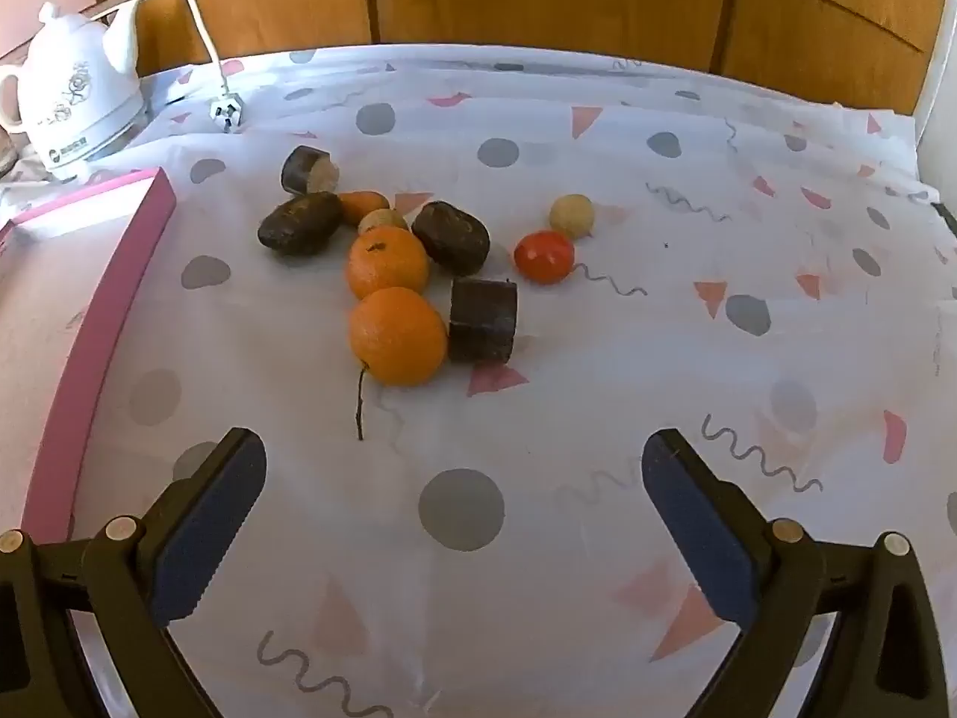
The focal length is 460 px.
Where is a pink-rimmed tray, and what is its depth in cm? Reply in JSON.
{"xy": [66, 273], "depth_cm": 23.8}
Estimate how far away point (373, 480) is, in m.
0.159
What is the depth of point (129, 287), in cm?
21.7
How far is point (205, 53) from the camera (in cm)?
44.6
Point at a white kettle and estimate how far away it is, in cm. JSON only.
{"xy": [95, 54], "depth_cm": 31.4}
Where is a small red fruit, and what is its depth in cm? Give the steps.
Position in the image: (543, 256)
Endpoints: (513, 257), (574, 257)
Apparent size = 574 − 513 = 61 px
Real size ≈ 3.1 cm
Distance = focal length × real size / apparent size = 460 × 3.1 / 61 = 23.4 cm
